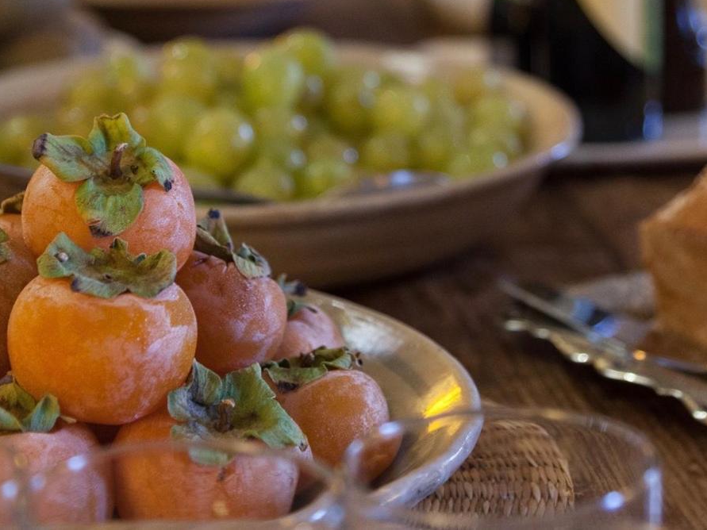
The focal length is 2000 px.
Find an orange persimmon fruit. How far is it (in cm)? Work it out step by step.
Pixel: (214, 468)
Endpoints: (117, 484), (297, 425)
Apparent size = √((297 - 117)² + (484 - 425)²) = 189 px
Real size ≈ 6.0 cm
Depth = focal length · real size / apparent size = 2000 · 6.0 / 189 = 63.5 cm
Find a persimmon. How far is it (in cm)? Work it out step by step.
Pixel: (103, 331)
Endpoints: (11, 315), (194, 347)
Apparent size = √((194 - 11)² + (347 - 315)²) = 186 px
Real size ≈ 6.1 cm
Depth = focal length · real size / apparent size = 2000 · 6.1 / 186 = 65.6 cm
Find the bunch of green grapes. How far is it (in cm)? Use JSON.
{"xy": [279, 117], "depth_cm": 102.1}
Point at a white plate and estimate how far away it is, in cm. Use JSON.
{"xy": [682, 132], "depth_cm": 118.1}
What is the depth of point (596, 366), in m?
0.856
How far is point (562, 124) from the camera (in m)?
1.059
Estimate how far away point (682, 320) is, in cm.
89.7
